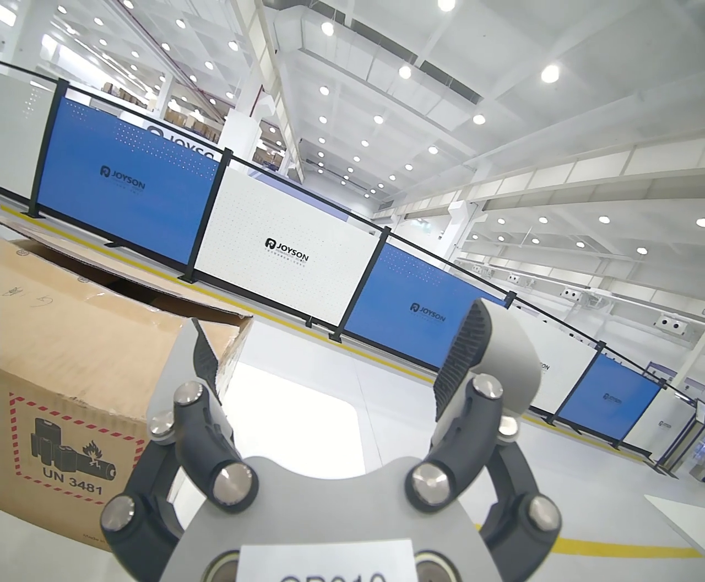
Say how much deeper the spot at (581, 82) sits than the spot at (265, 303). A rough figure will do.
2.0 m.
Which is further into the scene, the spot at (248, 357) or the spot at (190, 213)?
The spot at (190, 213).
Taking depth into account, what's the distance between the spot at (248, 357) and the spot at (364, 236)? A rough figure will do.
1.4 m.
Give me the depth of the spot at (531, 71). A rough figure will do.
4.7 m.
